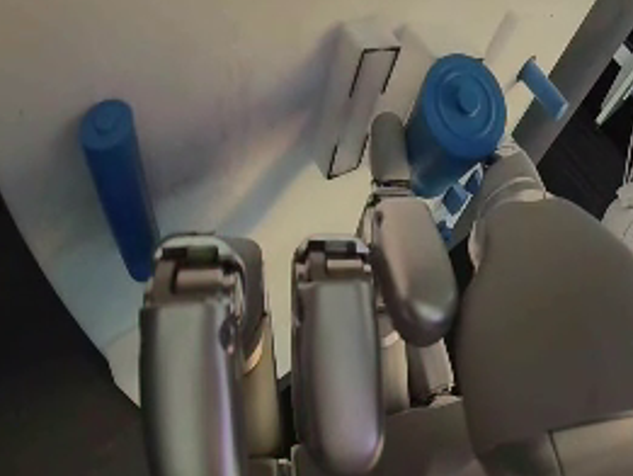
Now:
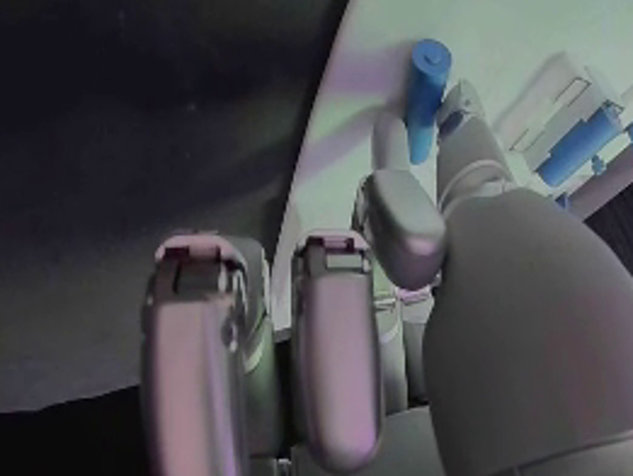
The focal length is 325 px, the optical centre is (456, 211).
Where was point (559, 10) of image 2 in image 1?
out of view
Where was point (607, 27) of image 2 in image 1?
out of view
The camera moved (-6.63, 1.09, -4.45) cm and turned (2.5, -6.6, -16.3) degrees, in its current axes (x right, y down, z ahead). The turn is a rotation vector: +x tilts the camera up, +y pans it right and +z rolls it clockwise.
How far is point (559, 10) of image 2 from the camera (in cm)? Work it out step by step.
Same point in image 1: out of view, so can't triangulate
Depth ≈ 12.7 cm
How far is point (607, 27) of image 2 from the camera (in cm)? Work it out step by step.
Same point in image 1: out of view, so can't triangulate
Depth ≈ 15.2 cm
